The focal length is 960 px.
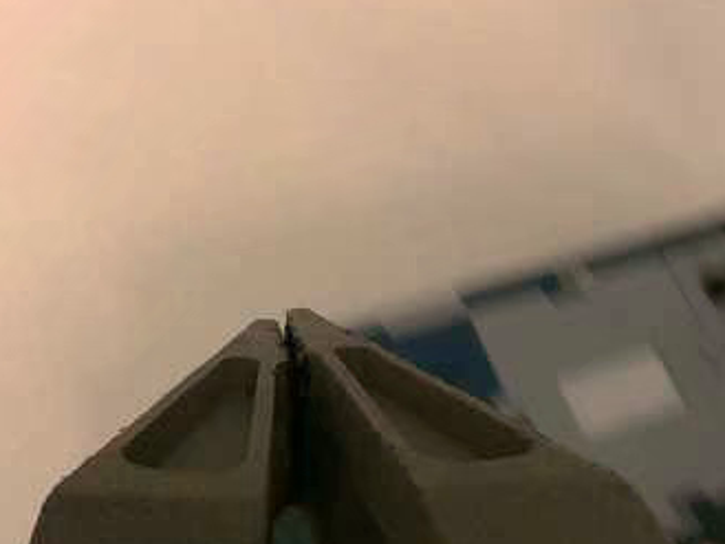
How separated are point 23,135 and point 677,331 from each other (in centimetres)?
31.3

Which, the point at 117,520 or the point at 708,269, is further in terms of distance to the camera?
the point at 708,269

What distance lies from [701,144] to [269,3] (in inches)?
10.11

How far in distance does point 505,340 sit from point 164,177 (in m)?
0.18

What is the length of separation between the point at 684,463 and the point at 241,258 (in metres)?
0.21

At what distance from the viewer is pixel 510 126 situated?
1.757 ft

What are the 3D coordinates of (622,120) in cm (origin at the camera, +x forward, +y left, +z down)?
(55.9, -14.4, -8.7)

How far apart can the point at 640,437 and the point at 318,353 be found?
308 mm

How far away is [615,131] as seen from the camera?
1.820ft

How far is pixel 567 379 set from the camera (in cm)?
40.5

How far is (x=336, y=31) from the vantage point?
0.53m

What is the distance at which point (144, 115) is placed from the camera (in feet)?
1.56

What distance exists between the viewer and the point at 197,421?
98 mm

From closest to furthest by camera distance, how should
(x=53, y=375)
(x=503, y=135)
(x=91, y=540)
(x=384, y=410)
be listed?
1. (x=91, y=540)
2. (x=384, y=410)
3. (x=53, y=375)
4. (x=503, y=135)

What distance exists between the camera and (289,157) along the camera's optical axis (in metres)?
0.49

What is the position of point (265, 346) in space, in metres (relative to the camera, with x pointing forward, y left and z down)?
(0.124, 0.013, 0.010)

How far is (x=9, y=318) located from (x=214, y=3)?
212 millimetres

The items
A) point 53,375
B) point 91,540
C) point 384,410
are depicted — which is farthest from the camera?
point 53,375

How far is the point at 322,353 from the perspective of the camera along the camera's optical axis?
4.79 inches

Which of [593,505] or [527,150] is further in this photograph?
[527,150]

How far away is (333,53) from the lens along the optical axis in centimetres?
52.4

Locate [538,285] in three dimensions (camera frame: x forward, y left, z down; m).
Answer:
(0.418, -0.072, 0.005)

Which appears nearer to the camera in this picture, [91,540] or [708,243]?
[91,540]
